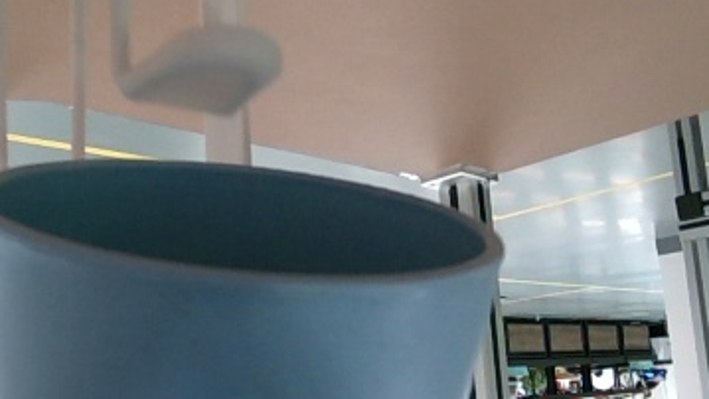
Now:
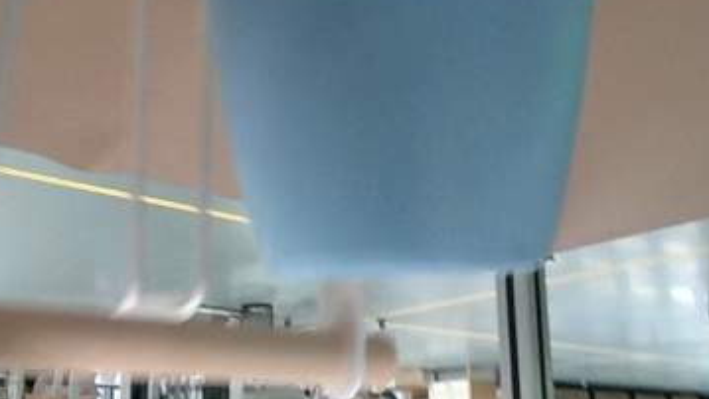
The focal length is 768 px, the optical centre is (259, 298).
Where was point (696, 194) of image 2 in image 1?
[636, 104]
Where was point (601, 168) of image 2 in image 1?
[539, 78]
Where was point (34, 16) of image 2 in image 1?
out of view
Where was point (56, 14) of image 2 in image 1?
out of view
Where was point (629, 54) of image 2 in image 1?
out of view
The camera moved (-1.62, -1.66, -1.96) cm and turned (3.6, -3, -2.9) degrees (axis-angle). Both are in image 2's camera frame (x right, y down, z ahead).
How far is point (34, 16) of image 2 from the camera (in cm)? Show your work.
In image 1: out of view, so can't triangulate
Depth: about 34.0 cm
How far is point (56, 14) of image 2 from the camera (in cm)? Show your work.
In image 1: out of view, so can't triangulate
Depth: about 33.8 cm
